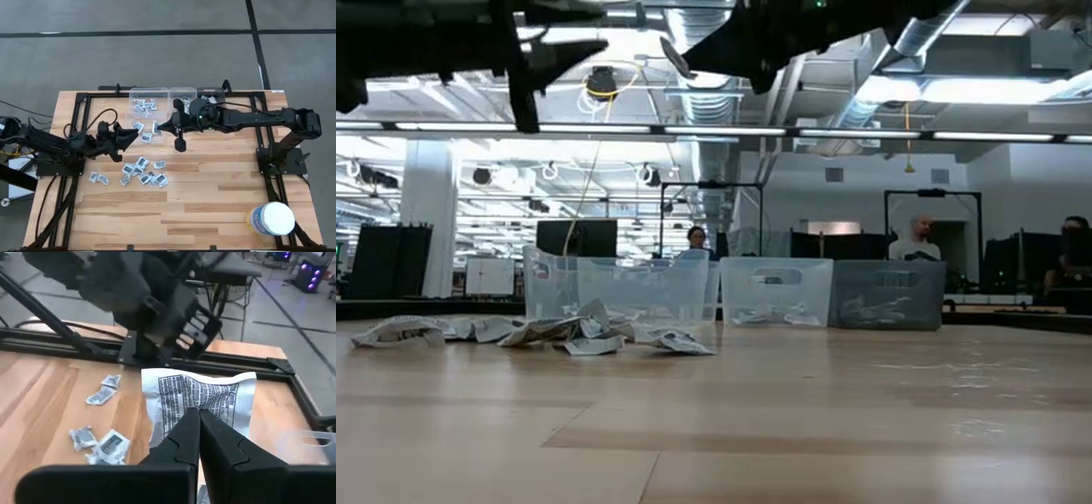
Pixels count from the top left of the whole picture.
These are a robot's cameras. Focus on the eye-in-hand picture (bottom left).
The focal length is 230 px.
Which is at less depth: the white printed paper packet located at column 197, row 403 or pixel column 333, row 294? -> The white printed paper packet located at column 197, row 403.
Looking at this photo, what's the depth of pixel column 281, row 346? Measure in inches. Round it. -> 100 in.
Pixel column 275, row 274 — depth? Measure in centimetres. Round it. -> 481 cm.
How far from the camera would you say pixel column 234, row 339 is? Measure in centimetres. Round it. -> 256 cm.
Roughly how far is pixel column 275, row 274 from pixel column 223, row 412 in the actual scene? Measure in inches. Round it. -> 224 in.
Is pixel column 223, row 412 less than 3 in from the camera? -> No.
